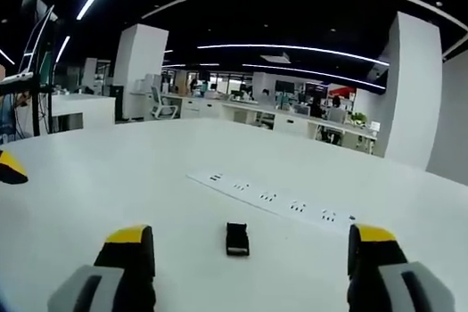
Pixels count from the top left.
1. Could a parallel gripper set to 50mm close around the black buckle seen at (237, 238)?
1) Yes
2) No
1
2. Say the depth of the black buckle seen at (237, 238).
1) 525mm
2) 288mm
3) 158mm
3
